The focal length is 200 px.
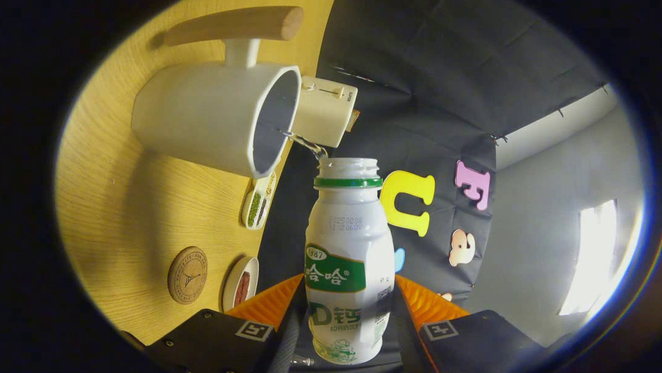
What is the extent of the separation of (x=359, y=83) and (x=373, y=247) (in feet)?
3.772

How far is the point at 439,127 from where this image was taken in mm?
1047

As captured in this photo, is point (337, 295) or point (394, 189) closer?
point (337, 295)

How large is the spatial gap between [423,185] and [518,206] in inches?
61.35

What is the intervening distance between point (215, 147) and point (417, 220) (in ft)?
3.224

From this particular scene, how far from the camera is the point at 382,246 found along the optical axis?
10.5 centimetres

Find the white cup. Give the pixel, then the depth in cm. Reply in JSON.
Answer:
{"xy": [216, 119], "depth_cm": 9.3}

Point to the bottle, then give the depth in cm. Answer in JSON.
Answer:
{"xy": [348, 263], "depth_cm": 9.7}

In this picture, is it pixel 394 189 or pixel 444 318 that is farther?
pixel 394 189

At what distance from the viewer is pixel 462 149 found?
107.5 centimetres

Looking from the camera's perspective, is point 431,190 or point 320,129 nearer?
point 320,129

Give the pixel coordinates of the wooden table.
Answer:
(118,214)

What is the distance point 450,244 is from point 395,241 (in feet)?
1.222

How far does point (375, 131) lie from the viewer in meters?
0.971

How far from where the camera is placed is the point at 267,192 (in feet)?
1.668

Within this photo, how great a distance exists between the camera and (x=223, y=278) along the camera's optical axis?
322 millimetres

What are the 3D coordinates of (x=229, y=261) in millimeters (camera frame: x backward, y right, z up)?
(-364, -221, -178)

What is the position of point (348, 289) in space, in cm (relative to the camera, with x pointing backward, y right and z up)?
(-9.7, 0.8, -6.5)

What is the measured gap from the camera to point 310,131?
604mm

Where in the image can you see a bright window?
(594, 254)

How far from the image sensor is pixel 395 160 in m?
0.963
